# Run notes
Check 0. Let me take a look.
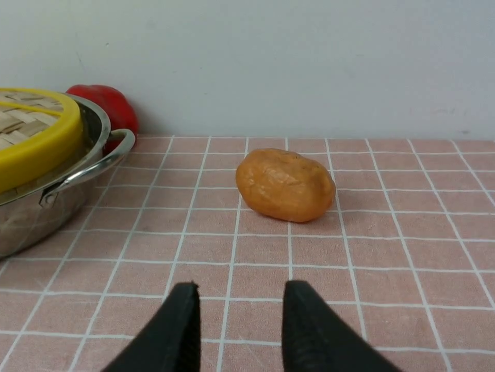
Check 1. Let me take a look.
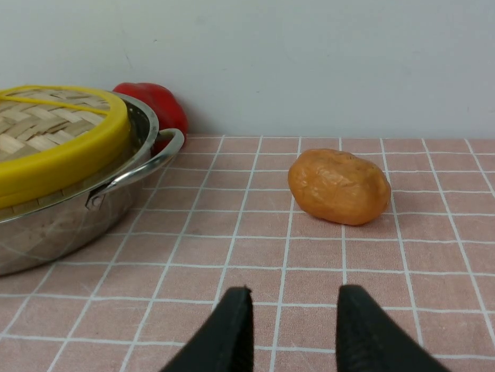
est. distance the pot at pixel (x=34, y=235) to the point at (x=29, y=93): 15cm
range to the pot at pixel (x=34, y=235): 29cm
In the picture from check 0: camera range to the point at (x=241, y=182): 36cm
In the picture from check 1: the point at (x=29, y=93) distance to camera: 39cm
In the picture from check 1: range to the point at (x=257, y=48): 45cm
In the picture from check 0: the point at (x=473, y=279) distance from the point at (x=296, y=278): 11cm
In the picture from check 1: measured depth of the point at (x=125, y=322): 28cm
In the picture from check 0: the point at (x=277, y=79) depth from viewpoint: 46cm
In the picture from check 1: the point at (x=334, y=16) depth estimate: 42cm
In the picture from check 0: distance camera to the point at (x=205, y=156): 44cm
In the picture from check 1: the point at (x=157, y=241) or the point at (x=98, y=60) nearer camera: the point at (x=157, y=241)
